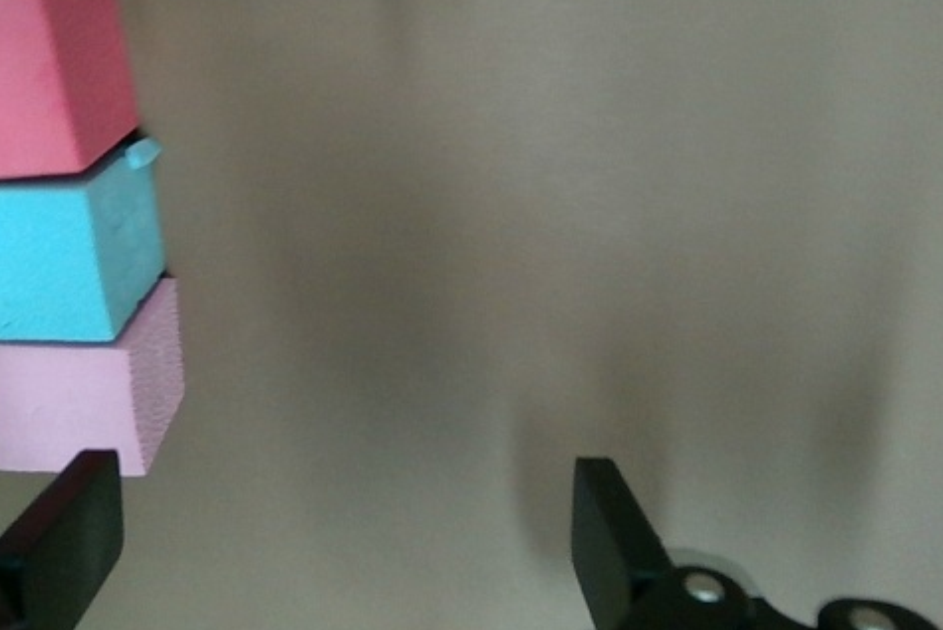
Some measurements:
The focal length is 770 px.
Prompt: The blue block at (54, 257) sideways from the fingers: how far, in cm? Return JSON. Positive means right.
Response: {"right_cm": -11.0}

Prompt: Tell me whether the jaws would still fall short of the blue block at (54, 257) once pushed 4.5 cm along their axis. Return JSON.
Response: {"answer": true}

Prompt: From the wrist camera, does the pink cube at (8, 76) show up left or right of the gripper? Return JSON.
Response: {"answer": "left"}

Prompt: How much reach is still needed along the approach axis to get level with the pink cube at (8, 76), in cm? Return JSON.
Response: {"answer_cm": 9.2}

